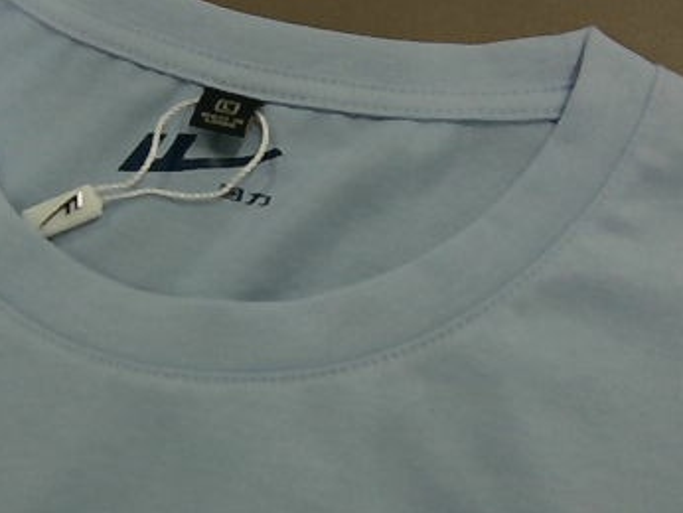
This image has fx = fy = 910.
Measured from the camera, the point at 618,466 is 19.5 cm away.
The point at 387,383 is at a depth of 20.2 cm.
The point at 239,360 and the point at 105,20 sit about 10.1 cm from each other.
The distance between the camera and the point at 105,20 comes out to 23.8 cm.
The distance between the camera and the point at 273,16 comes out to 24.1 cm.
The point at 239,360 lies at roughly 20.3 cm from the camera.
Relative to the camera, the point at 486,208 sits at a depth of 21.9 cm.
